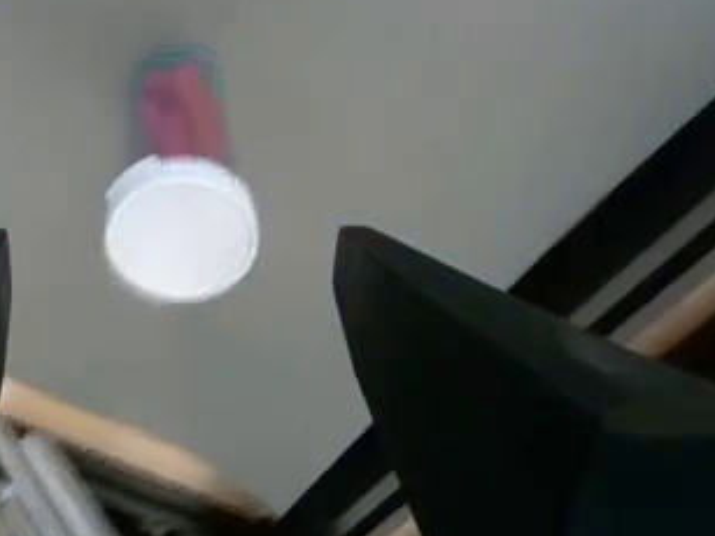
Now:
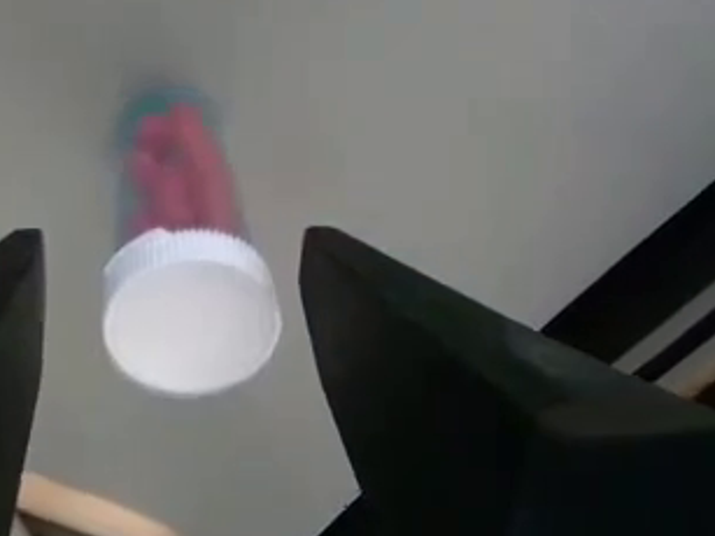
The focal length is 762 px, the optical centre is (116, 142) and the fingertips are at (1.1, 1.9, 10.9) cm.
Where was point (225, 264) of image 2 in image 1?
[211, 187]
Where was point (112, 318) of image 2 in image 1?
[113, 231]
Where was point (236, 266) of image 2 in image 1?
[221, 188]
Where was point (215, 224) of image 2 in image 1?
[204, 155]
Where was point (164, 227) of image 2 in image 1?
[157, 155]
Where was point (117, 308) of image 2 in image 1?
[117, 223]
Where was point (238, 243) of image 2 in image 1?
[224, 171]
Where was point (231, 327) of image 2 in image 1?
[222, 237]
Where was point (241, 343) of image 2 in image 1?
[229, 253]
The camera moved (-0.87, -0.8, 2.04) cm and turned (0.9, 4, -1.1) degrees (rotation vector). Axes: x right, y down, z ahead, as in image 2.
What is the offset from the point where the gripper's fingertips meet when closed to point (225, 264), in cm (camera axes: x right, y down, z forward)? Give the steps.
In image 1: (211, 187)
Lens distortion: small
With the camera's turn undone = (211, 187) rotated by (-0.9, -4, 1.1) degrees = (156, 200)
Disparity in x = 156 - 225 = -69 px
Pixels from centre = 156 - 116 = 40 px
Depth = (focal length * move right - pixels from centre * move ahead) / disparity = (762 * (-0.87) - 40 * 2.04) / (-69) = (-662.94 - 81.6) / (-69) = -744.54 / (-69) = 10.8 cm
Right of the camera = (x - centre x) * depth / focal length = (225 - 116) * 10.8 / 762 = 1.5 cm
Down from the camera = (y - centre y) * depth / focal length = (264 - 142) * 10.8 / 762 = 1.7 cm
Offset = (right, down, depth) - fingertips = (1.5, 1.7, 10.8) - (1.1, 1.9, 10.9) = (0.4, -0.2, -0.1) cm
Between the fingers? yes
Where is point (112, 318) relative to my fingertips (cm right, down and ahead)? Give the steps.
In image 1: (113, 231)
Lens distortion: small
With the camera's turn undone = (113, 231) rotated by (-0.9, -4, 1.1) degrees = (58, 243)
Disparity in y = 243 - 318 = -75 px
Pixels from centre = 243 - 142 = 101 px
Depth = (focal length * move down - pixels from centre * move ahead) / disparity = (762 * (-0.8) - 101 * 2.04) / (-75) = (-609.6 - 206.04) / (-75) = -815.64 / (-75) = 10.9 cm
Right of the camera = (x - centre x) * depth / focal length = (112 - 116) * 10.9 / 762 = -0.1 cm
Down from the camera = (y - centre y) * depth / focal length = (318 - 142) * 10.9 / 762 = 2.5 cm
Offset = (right, down, depth) - fingertips = (-0.1, 2.5, 10.9) - (1.1, 1.9, 10.9) = (-1.2, 0.6, 0.0) cm
Between the fingers? yes
